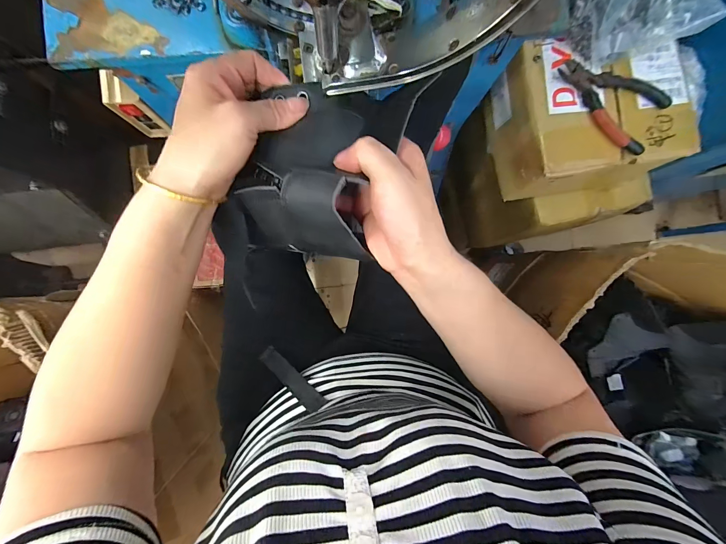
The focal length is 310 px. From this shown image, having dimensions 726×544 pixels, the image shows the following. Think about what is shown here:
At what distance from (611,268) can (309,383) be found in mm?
472

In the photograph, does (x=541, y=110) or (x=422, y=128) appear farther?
(x=541, y=110)

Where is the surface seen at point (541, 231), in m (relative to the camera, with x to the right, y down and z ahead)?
(0.354, -0.080, 0.612)

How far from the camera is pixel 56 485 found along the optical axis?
211 millimetres

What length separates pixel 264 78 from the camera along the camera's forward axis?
0.234 m

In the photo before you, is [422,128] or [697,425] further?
[697,425]

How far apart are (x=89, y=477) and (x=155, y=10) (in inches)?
17.83

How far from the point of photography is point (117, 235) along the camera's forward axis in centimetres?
21.5

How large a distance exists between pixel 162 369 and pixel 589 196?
67.4 cm

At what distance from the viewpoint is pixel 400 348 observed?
456 mm

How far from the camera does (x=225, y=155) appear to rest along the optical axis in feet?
0.684

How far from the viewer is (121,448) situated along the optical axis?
0.779ft

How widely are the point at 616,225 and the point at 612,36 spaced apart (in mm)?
1016

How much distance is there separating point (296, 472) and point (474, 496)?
0.349 feet

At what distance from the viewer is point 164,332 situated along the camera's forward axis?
0.829 ft

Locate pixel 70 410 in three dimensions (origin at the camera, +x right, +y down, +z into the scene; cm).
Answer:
(-20.7, 9.8, 21.8)

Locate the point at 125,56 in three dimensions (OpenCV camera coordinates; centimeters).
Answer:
(-26.0, -23.6, 33.8)

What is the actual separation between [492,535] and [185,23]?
52.5 centimetres

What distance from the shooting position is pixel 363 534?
17.0 centimetres

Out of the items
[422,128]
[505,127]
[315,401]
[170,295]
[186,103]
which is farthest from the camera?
[505,127]

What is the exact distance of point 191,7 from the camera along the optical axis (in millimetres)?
341

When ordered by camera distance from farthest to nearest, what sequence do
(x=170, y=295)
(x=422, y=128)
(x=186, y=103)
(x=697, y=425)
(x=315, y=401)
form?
(x=697, y=425), (x=315, y=401), (x=422, y=128), (x=170, y=295), (x=186, y=103)

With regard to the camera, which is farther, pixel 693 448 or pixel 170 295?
pixel 693 448
